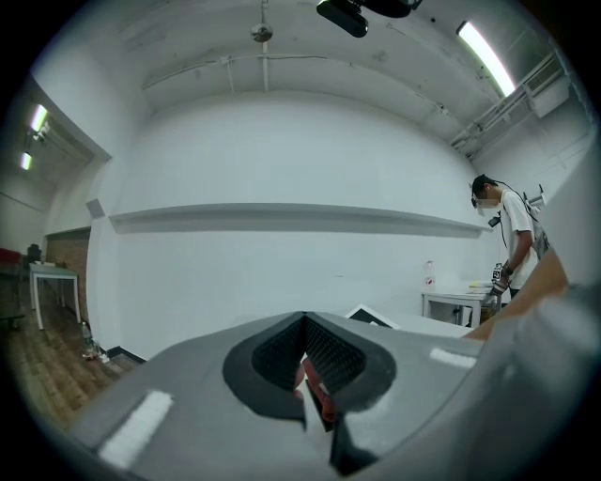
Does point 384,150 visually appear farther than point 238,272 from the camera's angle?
Yes

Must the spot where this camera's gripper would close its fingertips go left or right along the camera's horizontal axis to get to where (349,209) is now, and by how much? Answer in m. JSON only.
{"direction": "right", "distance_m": 0.328}

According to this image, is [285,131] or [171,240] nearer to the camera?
[171,240]

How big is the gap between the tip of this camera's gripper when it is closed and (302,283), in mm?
871

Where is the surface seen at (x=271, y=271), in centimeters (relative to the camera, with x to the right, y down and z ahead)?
(-20.7, 20.7, 93.8)

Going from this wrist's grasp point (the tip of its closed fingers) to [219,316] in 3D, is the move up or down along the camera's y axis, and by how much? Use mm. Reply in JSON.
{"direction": "down", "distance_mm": 470}

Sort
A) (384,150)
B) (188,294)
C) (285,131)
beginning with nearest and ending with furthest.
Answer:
(188,294) → (285,131) → (384,150)

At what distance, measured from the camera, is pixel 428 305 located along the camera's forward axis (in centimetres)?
94.8

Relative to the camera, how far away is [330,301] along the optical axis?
94.5cm

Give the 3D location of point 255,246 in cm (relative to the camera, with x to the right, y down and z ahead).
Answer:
(-32.2, 4.1, 95.5)

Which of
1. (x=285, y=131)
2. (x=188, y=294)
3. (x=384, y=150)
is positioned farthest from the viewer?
(x=384, y=150)

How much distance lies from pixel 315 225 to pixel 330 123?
100.0 centimetres

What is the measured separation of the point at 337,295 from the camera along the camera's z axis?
95.8 centimetres

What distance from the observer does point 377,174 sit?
1019 millimetres

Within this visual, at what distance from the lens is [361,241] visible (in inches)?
41.27

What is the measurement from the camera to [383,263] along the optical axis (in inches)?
40.94

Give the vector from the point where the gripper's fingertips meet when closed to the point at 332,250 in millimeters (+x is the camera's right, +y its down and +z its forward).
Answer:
(214, 17, 903)

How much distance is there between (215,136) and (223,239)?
2.895ft

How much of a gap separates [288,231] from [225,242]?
45.8cm

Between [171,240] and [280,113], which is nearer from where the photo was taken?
[171,240]

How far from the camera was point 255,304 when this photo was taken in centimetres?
88.0

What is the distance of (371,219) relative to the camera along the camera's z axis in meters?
1.094

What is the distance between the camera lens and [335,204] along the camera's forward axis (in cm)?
90.9

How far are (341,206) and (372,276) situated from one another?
23.17 inches

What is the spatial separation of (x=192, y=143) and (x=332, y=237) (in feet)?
4.670

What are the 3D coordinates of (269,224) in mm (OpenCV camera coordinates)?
(-232, -119, 997)

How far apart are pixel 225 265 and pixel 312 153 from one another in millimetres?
1036
